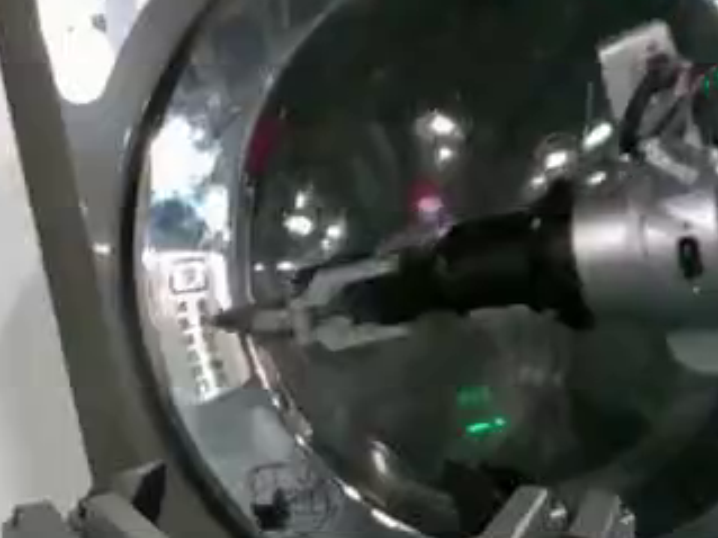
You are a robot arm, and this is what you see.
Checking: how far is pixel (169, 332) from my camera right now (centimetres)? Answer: 47.3
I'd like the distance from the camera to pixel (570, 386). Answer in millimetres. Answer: 537
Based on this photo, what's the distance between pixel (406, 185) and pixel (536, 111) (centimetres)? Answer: 10.6
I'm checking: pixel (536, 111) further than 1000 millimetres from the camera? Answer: nope
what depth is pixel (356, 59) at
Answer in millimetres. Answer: 513
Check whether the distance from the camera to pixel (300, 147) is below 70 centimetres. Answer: yep
